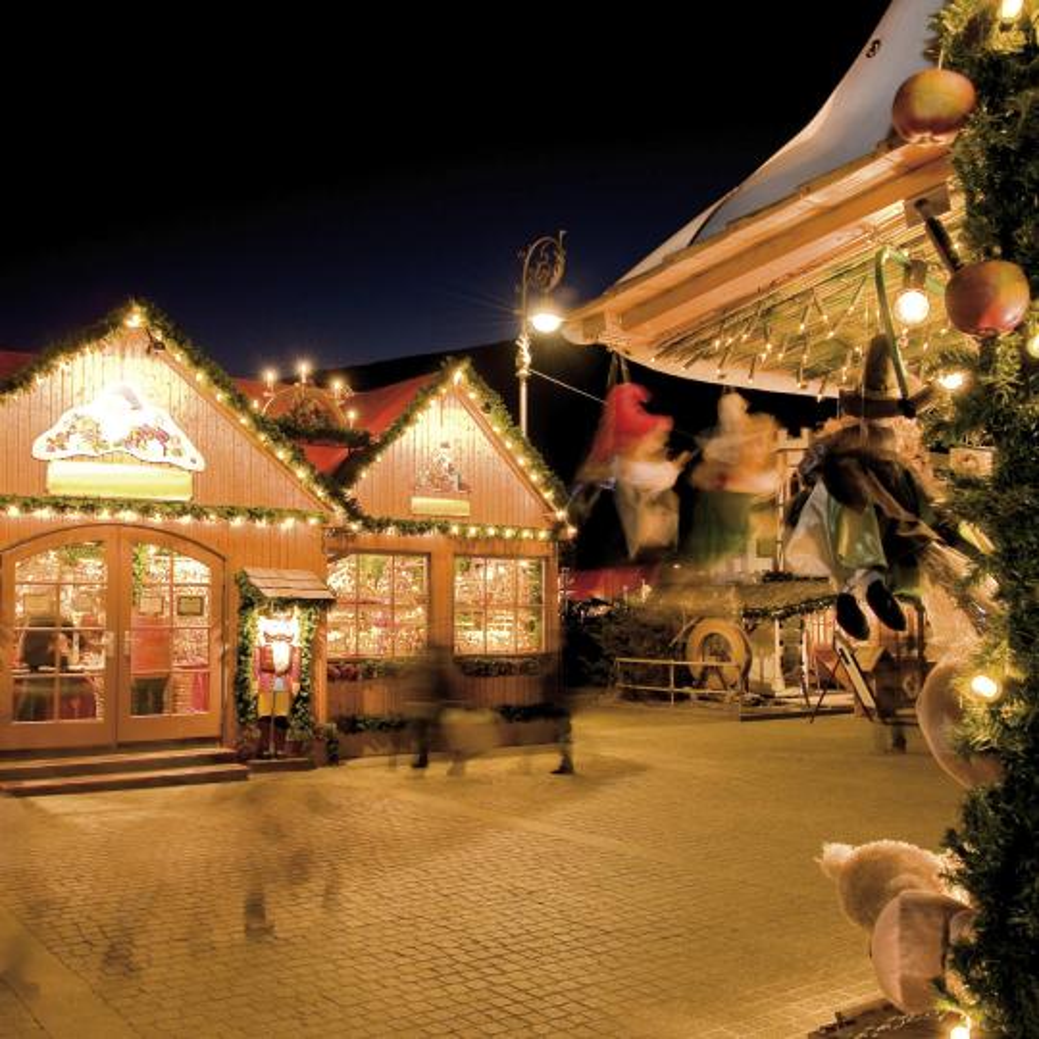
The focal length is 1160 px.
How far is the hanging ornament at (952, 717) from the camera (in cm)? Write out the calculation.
Opposite edges: (939, 661), (975, 790)
Real span ≈ 40.1 cm
Span in the image = √((975 - 939)² + (790 - 661)²) = 134 px
Distance from the camera = focal length · real span / span in the image = 1160 · 40.1 / 134 = 347.1 cm
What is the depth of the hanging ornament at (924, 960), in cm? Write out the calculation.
Opposite edges: (919, 890), (919, 1014)
Real span ≈ 33.7 cm
Span in the image = 1014 - 890 = 124 px
Distance from the camera = focal length · real span / span in the image = 1160 · 33.7 / 124 = 315.3 cm
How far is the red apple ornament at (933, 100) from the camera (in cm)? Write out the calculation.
Opposite edges: (891, 105), (976, 104)
Real span ≈ 21.1 cm
Span in the image = √((976 - 891)² + (105 - 104)²) = 85 px
Distance from the camera = focal length · real span / span in the image = 1160 · 21.1 / 85 = 288.0 cm
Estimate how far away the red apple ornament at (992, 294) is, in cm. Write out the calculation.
Opposite edges: (944, 298), (1030, 298)
Real span ≈ 20.5 cm
Span in the image = 1030 - 944 = 86 px
Distance from the camera = focal length · real span / span in the image = 1160 · 20.5 / 86 = 276.5 cm
